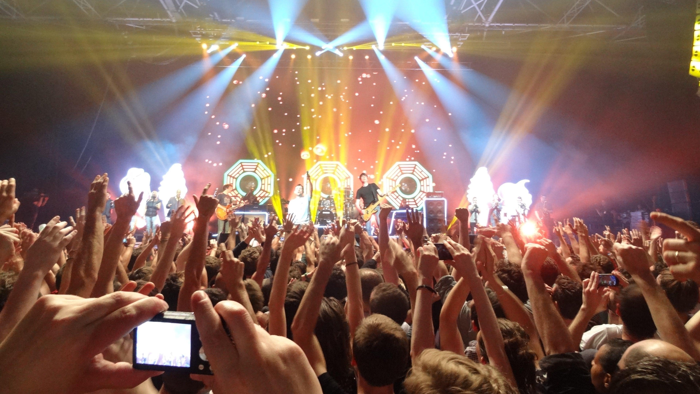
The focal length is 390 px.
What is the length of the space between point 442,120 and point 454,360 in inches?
495

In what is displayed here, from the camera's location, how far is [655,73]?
9555 millimetres

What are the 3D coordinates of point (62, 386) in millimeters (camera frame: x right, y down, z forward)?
(-509, 335, 696)

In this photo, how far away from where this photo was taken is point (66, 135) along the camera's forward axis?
10.0m

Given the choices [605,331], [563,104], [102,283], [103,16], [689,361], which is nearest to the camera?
[689,361]

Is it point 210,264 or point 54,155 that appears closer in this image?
point 210,264

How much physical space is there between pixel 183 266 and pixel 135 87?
34.6 ft

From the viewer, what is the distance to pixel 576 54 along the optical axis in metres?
10.9

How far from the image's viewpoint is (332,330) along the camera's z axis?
1.71 meters

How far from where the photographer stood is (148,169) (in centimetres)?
1234

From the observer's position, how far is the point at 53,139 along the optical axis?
9.60m

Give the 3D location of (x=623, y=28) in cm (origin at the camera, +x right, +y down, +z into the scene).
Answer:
(677, -417, 973)

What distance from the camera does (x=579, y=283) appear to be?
2.58 m

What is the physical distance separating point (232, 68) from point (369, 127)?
4833 mm

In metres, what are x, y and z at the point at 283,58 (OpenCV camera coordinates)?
(-2.12, -4.42, 12.59)

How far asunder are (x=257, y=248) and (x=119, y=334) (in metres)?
3.13

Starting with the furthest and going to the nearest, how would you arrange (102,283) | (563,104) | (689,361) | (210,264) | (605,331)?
(563,104) > (210,264) > (605,331) > (102,283) > (689,361)

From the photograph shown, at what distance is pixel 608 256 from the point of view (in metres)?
3.56

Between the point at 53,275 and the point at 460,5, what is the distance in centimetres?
1021

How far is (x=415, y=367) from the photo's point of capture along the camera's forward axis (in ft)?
3.41

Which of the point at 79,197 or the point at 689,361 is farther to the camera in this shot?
the point at 79,197

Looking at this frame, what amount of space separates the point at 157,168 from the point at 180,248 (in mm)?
8691

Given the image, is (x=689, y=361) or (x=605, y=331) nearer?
(x=689, y=361)
